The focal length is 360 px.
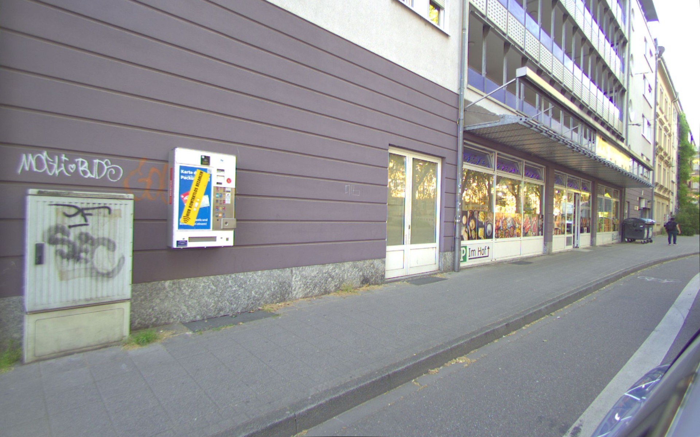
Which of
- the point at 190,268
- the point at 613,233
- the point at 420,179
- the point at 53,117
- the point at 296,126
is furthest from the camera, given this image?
the point at 613,233

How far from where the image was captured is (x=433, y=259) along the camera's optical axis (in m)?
7.82

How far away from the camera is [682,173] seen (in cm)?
4417

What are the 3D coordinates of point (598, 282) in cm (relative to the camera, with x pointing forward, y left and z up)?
(779, -544, -140)

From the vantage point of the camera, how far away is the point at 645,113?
83.0 ft

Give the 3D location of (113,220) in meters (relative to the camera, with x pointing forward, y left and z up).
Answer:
(3.36, 2.15, -0.05)

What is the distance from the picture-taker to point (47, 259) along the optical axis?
2.99 meters

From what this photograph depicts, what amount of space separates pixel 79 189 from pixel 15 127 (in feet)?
2.26

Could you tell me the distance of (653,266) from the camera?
11422mm

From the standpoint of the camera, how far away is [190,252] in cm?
415

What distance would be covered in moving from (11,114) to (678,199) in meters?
57.3

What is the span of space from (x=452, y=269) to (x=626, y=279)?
4.70m

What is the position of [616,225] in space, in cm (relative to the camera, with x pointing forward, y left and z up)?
(2047, -1536, -62)

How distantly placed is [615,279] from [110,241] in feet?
33.9

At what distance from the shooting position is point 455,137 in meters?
8.08

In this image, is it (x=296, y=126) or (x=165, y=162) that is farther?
(x=296, y=126)

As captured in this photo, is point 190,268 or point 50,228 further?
point 190,268

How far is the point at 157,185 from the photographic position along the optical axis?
390 cm

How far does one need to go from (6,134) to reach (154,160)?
116cm

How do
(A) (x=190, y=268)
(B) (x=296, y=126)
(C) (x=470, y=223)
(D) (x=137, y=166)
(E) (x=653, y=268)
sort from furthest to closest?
(E) (x=653, y=268)
(C) (x=470, y=223)
(B) (x=296, y=126)
(A) (x=190, y=268)
(D) (x=137, y=166)

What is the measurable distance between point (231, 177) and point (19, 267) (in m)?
2.03

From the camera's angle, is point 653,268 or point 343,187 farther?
point 653,268

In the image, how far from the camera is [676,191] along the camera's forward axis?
39.6 m
